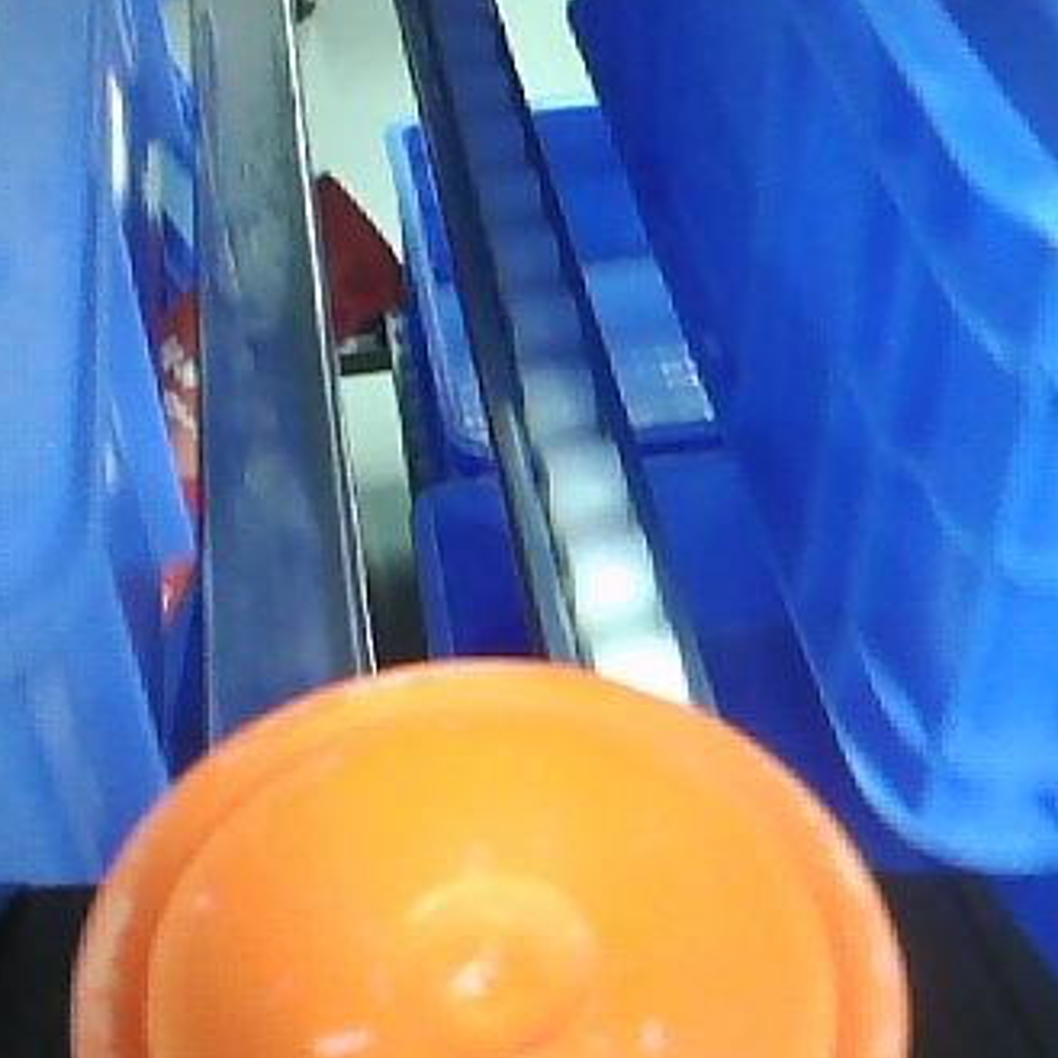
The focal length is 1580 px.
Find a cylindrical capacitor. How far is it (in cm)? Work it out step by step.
Position in the image: (493, 1017)
Edge pixels: (72, 1016), (911, 1016)
Span in pixels = 911 - 72 = 839 px
Real span: about 4.4 cm
Depth = focal length * real span / span in pixels = 1580 * 4.4 / 839 = 8.3 cm
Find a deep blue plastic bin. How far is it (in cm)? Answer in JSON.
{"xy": [1017, 381], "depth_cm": 27.1}
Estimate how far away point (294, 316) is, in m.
0.44
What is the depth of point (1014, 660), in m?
0.32
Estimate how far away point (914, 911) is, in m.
0.10
